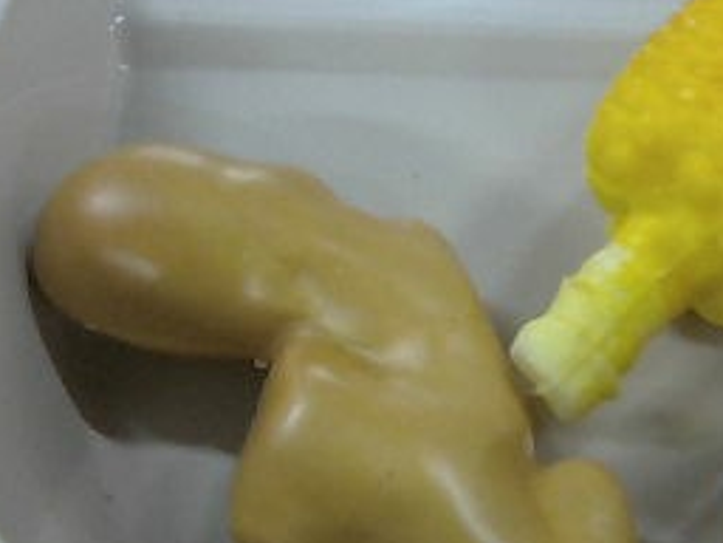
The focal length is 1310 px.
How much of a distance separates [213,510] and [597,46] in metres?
0.11

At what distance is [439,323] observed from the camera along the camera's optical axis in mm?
197

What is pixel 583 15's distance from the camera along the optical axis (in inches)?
10.06

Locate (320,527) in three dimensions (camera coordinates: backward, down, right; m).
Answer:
(-0.187, 0.035, -0.005)

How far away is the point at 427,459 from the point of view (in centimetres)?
18.3

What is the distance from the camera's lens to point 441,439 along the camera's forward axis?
18.4cm

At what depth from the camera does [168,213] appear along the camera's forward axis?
207 mm

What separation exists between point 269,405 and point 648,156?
6.8 centimetres

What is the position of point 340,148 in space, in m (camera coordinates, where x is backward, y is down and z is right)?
(-0.253, -0.023, -0.004)

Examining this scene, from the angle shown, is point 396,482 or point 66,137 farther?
point 66,137

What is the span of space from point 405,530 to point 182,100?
11.3cm

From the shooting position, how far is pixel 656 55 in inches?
8.16

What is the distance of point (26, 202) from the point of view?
0.772 feet

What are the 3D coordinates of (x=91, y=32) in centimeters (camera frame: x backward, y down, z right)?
(-26.2, -4.6, -5.1)

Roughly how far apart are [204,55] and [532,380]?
0.10 m

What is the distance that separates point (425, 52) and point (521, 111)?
0.076ft

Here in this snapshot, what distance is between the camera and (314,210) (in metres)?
0.21

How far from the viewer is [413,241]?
0.21m

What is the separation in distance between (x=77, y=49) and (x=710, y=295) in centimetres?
13.0
